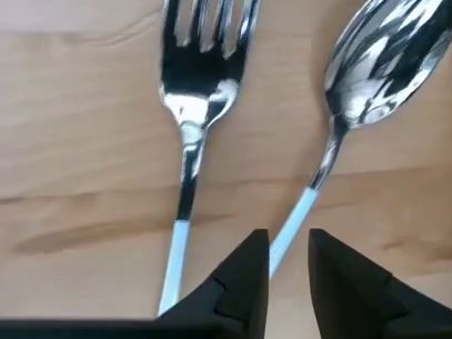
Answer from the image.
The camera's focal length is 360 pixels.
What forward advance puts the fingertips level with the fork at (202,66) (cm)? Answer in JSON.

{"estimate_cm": 1.6}

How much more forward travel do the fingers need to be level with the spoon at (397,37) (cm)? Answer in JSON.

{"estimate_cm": 1.8}

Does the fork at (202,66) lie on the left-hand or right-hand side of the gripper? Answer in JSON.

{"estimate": "left"}

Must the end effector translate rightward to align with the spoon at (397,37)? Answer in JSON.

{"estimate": true}

